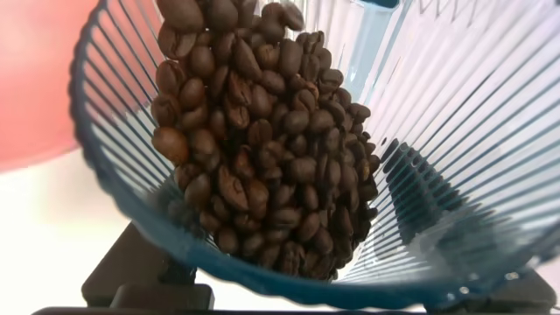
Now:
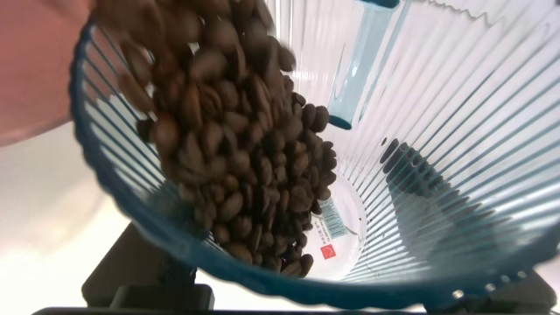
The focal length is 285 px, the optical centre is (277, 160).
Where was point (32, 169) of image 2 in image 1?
[86, 196]
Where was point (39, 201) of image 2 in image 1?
[93, 224]
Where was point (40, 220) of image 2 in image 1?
[94, 241]
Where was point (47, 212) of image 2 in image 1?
[100, 234]
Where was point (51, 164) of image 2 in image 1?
[101, 192]
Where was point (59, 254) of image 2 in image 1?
hidden
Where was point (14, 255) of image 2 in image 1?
[74, 271]
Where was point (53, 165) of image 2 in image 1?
[103, 193]
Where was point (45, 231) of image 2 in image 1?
[98, 251]
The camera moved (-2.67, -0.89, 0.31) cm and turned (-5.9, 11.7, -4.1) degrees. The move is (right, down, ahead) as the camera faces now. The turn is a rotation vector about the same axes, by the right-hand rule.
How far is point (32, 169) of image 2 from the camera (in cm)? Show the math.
Same point in image 1: (86, 196)
Lens distortion: small
With the camera's turn undone = (86, 196) rotated by (5.9, -11.7, 4.1) degrees = (-13, 152)
Shift in x = -13 − 32 = -45 px
Pixels from centre = -13 − 277 = -290 px
Depth = (focal length × move right − pixels from centre × move ahead) ÷ shift = (285 × (-2.67) − (-290) × 0.31) ÷ (-45) = (-760.95 − (-89.9)) ÷ (-45) = -671.05 ÷ (-45) = 14.9 cm
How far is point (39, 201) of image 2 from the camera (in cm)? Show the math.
Same point in image 1: (93, 224)
Lens distortion: small
With the camera's turn undone = (93, 224) rotated by (5.9, -11.7, 4.1) degrees = (-3, 185)
Shift in x = -3 − 39 = -42 px
Pixels from centre = -3 − 277 = -280 px
Depth = (focal length × move right − pixels from centre × move ahead) ÷ shift = (285 × (-2.67) − (-280) × 0.31) ÷ (-42) = (-760.95 − (-86.8)) ÷ (-42) = -674.15 ÷ (-42) = 16.1 cm
